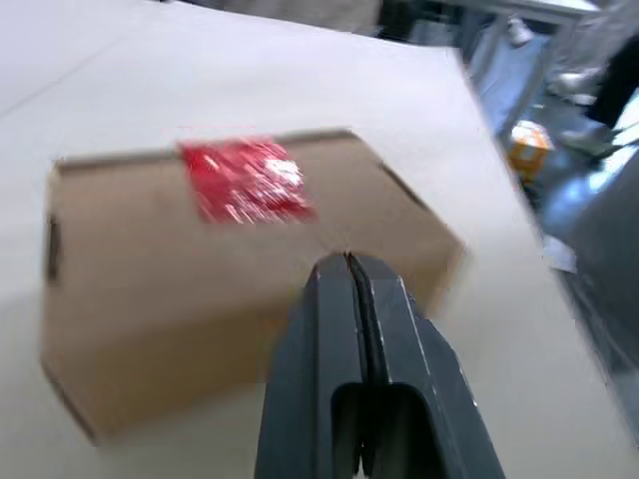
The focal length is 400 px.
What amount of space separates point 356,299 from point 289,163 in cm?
11.8

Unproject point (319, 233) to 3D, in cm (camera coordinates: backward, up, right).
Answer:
(-14.4, 0.3, 0.0)

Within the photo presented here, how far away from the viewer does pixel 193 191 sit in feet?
0.496

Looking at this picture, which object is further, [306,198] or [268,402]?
[306,198]

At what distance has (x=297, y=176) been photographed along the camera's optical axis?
172 mm

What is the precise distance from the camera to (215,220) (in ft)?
0.459

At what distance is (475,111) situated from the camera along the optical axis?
0.427m

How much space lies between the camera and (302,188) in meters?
0.165

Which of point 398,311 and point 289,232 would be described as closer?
point 398,311

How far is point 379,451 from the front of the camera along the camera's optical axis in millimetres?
64

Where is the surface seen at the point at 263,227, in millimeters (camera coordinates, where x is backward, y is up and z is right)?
(-143, 5, -20)

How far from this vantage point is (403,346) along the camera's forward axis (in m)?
0.062

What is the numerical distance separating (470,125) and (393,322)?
1.261ft

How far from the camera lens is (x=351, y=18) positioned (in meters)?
0.895

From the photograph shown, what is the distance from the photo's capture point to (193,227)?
135 mm

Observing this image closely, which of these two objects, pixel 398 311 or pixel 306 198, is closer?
pixel 398 311

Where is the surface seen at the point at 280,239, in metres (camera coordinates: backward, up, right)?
(-0.139, 0.000, -0.014)

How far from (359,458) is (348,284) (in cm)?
2.9
